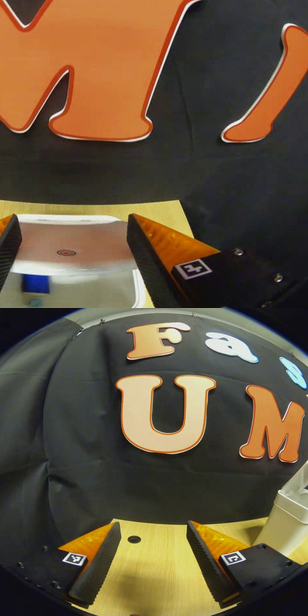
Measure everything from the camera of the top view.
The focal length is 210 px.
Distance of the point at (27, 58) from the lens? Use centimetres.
15.4cm
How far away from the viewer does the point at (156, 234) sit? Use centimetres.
12.4cm
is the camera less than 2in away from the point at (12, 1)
nope
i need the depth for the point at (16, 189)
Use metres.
0.449m
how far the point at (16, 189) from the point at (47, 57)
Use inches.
17.5in
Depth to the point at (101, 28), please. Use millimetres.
156mm
